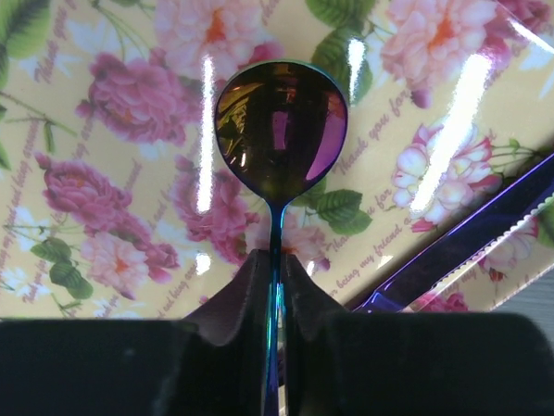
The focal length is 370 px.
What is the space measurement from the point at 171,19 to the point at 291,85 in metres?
0.040

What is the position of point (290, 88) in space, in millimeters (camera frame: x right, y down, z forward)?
(4, -36, 109)

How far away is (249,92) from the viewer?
11.0 centimetres

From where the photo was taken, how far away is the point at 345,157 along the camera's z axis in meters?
0.126

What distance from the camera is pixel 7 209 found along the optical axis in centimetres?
14.9

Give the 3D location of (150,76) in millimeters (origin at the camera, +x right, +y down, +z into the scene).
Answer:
(-40, -42, 116)

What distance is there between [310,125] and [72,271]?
0.419 ft

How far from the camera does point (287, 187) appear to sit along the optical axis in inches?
4.83

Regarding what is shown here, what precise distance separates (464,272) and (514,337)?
0.135 meters

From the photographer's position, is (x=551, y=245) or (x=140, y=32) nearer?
(x=140, y=32)

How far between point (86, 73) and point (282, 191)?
0.073 m

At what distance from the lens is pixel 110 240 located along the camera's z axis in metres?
0.152

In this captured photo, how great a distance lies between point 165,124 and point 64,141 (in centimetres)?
3.9

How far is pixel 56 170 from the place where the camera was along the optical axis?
0.448 feet

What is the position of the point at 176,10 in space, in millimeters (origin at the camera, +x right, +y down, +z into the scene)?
(-29, -57, 105)

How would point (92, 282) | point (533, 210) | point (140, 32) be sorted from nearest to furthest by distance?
1. point (140, 32)
2. point (533, 210)
3. point (92, 282)

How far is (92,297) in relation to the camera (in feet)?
0.568

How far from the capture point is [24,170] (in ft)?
0.453

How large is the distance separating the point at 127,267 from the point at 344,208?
9.8 centimetres

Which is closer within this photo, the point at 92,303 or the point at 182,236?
the point at 182,236

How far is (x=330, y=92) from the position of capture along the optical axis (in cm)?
11.0

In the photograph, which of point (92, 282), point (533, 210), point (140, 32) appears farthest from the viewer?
point (92, 282)
